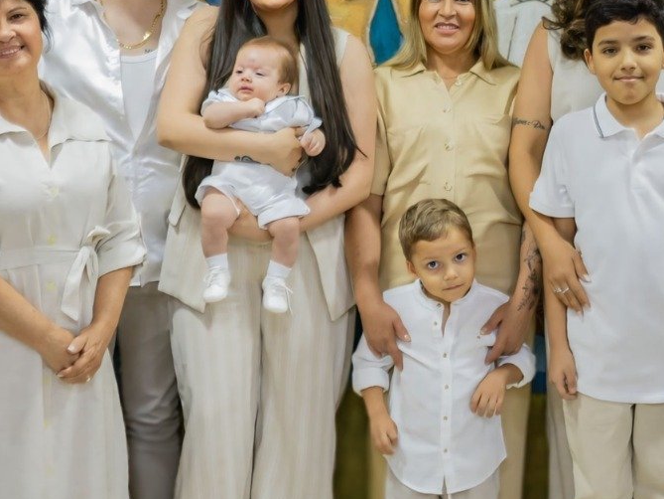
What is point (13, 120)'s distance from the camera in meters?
2.68

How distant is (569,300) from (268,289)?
0.69 m

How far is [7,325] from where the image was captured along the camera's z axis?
2658mm

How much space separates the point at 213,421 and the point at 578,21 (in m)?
1.29

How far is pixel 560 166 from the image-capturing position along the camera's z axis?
9.61 feet

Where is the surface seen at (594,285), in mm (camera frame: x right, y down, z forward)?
(588, 81, 2908)

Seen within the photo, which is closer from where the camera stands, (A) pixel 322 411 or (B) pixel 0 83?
(B) pixel 0 83

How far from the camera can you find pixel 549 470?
3.37 metres

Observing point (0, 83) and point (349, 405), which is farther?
point (349, 405)

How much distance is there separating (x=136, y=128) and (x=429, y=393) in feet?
3.16

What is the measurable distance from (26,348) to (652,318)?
1383mm

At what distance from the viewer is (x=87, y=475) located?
9.09 feet

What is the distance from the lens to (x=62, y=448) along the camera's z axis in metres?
2.73

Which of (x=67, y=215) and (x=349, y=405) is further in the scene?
(x=349, y=405)

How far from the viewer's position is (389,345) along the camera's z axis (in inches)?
121

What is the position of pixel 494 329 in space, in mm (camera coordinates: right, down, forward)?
(388, 191, 3078)

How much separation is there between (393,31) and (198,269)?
977mm

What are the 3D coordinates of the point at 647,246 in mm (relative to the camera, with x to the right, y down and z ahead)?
(694, -8, 2854)

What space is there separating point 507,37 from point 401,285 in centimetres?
89

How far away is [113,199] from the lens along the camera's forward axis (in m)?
2.79

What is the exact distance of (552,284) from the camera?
117 inches
